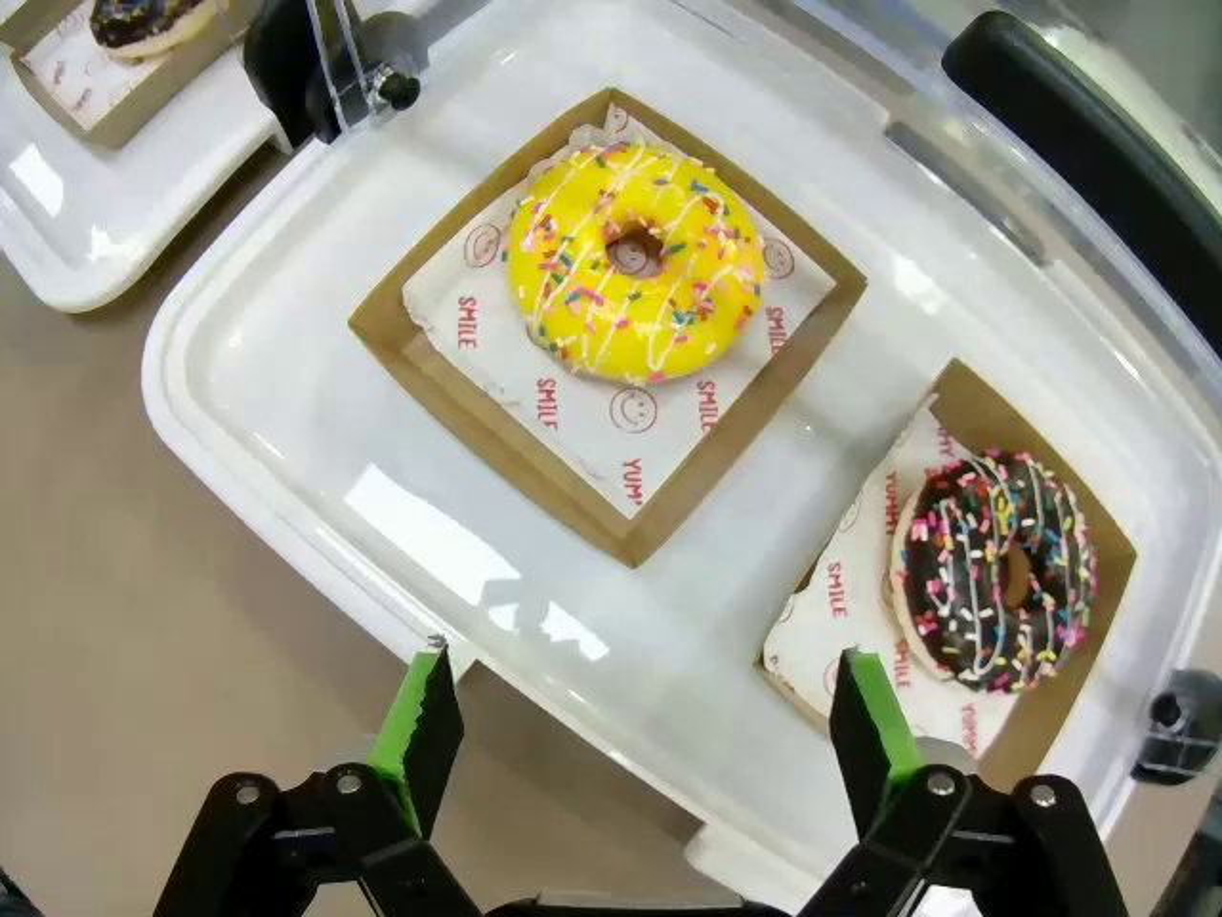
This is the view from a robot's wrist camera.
I need to know whether the yellow donut at (613, 325) is narrow enough for fingers that open to 19 cm. Is it?
(A) No
(B) Yes
B

Measured against the yellow donut at (613, 325), does the chocolate donut at (982, 507) sit left or right in the frame?
(A) right
(B) left
A

Up or down in the image: which way must the chocolate donut at (982, 507) move to reach the yellow donut at (613, 325)?
(A) down
(B) up
B

